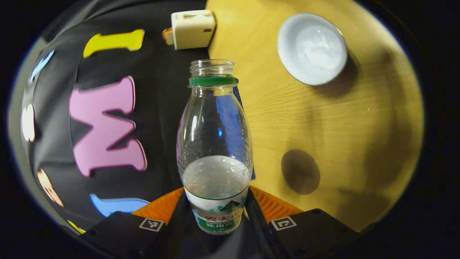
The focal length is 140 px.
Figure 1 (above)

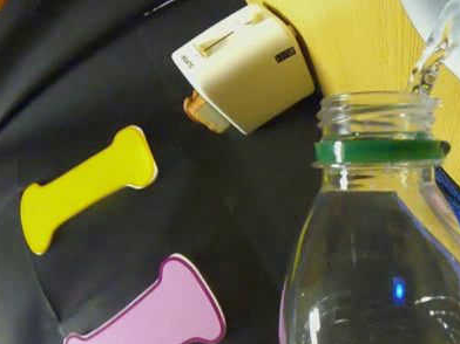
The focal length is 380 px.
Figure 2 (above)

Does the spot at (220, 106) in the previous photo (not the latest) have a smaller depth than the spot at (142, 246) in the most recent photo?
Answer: yep
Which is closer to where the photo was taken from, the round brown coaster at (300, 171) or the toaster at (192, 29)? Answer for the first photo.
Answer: the round brown coaster
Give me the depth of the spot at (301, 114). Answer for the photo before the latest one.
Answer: 19.2 centimetres
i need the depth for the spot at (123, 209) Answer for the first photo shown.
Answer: 30.7 centimetres
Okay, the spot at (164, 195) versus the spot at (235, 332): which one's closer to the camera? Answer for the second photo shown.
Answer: the spot at (235, 332)
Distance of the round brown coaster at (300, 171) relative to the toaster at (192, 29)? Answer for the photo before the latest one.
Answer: 53.4 centimetres
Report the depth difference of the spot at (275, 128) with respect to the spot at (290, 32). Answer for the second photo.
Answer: 9.4 centimetres
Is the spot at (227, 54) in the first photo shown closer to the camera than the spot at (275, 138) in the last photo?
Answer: yep
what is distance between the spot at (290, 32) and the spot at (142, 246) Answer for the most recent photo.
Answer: 38.8 centimetres
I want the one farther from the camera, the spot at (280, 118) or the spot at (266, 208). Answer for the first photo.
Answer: the spot at (280, 118)
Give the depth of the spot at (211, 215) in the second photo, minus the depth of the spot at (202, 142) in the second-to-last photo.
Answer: 43.9 centimetres
